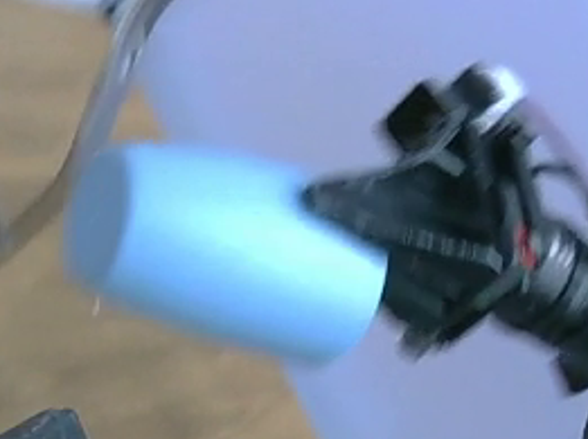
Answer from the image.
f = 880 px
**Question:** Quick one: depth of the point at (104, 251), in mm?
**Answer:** 305

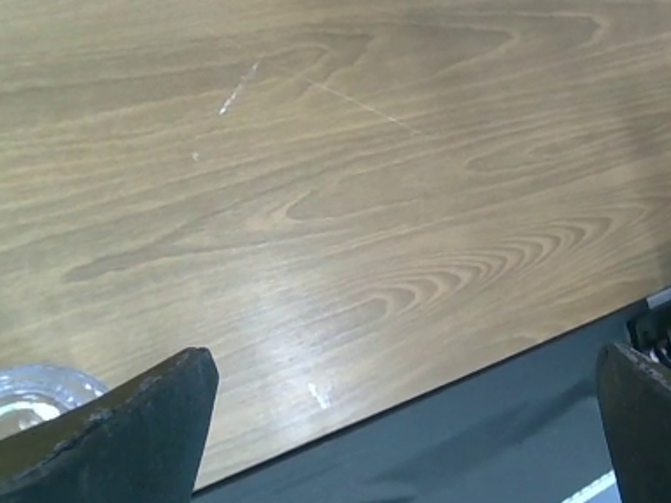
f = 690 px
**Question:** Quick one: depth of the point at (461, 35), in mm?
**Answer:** 534

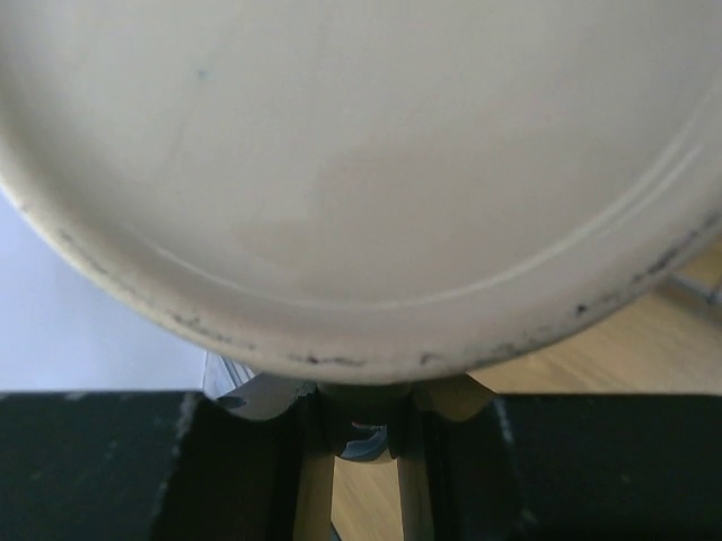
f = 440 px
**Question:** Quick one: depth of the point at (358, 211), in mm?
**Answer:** 73

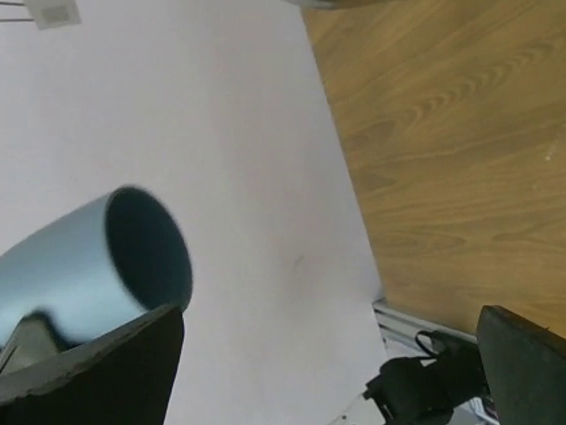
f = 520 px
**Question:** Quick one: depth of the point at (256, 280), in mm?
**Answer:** 893

